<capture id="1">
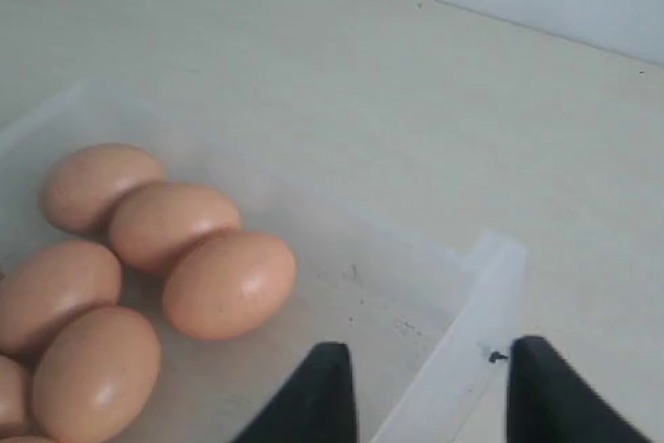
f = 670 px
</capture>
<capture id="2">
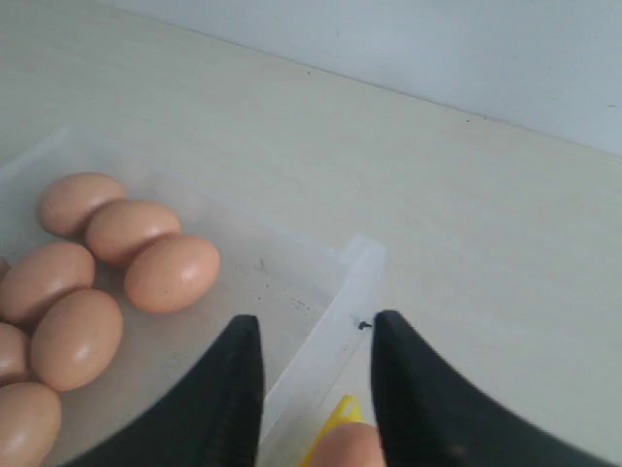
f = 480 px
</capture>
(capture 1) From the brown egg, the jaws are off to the right as seen in the photo.
